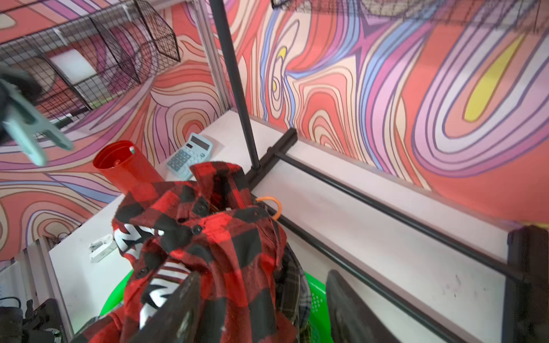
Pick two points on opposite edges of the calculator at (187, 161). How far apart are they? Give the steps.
Actual span ≈ 14.6 cm
Edges: (176, 174), (206, 139)
Span in the image = √((206 − 176)² + (174 − 139)²) = 46 px
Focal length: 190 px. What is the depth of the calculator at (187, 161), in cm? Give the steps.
Distance from the camera = focal length × actual span ÷ span in the image = 190 × 14.6 ÷ 46 = 60.3 cm
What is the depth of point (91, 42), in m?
0.464
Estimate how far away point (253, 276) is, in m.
0.233
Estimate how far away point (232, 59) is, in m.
0.348
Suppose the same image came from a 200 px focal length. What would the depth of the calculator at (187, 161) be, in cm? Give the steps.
Distance from the camera = focal length × actual span ÷ span in the image = 200 × 14.6 ÷ 46 = 63.5 cm
